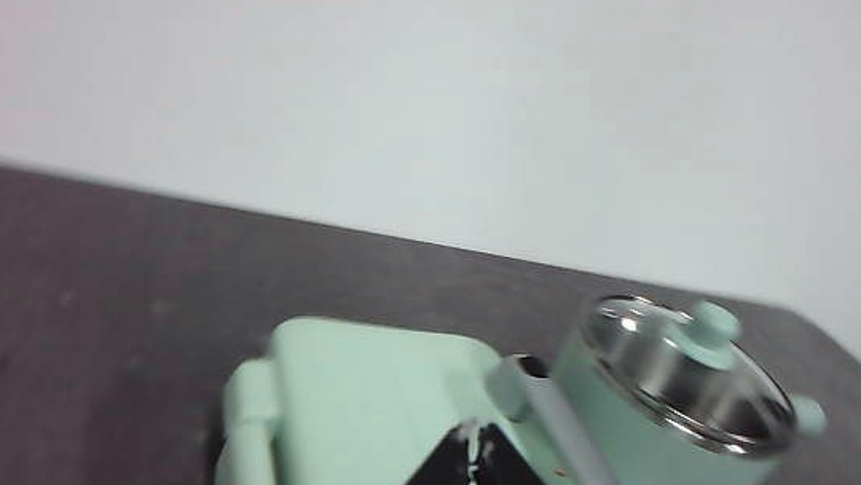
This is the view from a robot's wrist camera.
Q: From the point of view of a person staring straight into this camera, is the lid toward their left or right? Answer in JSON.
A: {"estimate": "left"}
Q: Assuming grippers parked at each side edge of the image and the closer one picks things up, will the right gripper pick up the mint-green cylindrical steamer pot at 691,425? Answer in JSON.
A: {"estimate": "yes"}
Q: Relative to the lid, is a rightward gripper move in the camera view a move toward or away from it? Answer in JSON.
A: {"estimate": "toward"}
